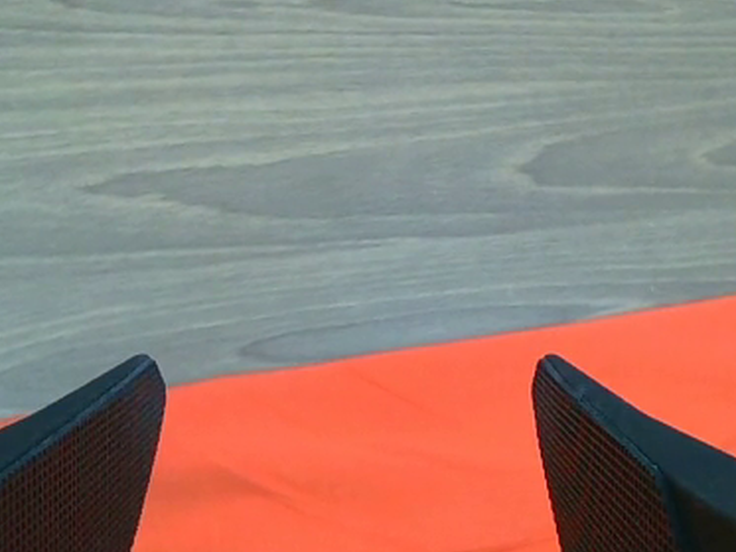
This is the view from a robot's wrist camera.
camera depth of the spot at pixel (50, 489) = 100 mm.
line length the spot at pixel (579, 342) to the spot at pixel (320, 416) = 116 mm.
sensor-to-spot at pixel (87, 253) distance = 290 mm.
